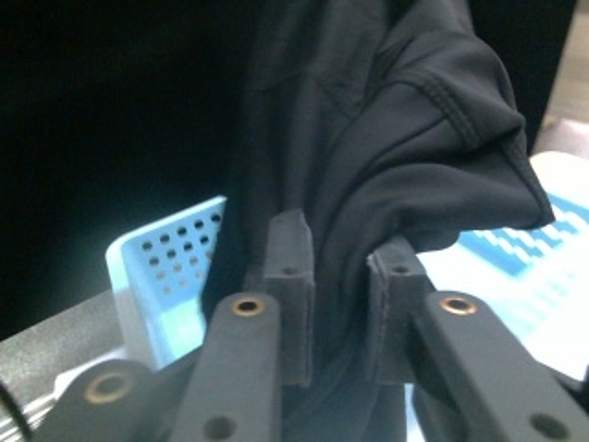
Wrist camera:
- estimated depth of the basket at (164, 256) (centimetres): 34.6
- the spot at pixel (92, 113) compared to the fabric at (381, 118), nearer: fabric at (381, 118)
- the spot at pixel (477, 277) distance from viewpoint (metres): 0.340
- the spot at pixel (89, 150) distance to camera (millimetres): 391
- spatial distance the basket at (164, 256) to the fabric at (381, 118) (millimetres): 275
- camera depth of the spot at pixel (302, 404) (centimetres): 10.2
